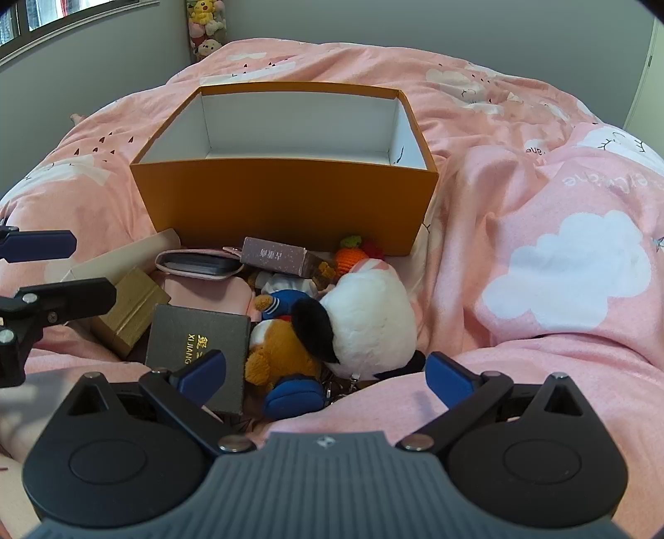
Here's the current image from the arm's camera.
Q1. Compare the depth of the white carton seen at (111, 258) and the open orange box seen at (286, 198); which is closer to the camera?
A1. the white carton

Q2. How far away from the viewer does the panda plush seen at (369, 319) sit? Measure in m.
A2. 0.212 meters

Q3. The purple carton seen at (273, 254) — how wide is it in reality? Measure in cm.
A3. 2.5 centimeters

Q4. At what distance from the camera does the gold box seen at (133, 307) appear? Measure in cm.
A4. 20.9 centimeters

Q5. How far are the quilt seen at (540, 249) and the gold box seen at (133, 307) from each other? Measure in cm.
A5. 34.5 centimeters

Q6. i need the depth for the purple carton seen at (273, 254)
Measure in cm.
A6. 25.6 centimeters

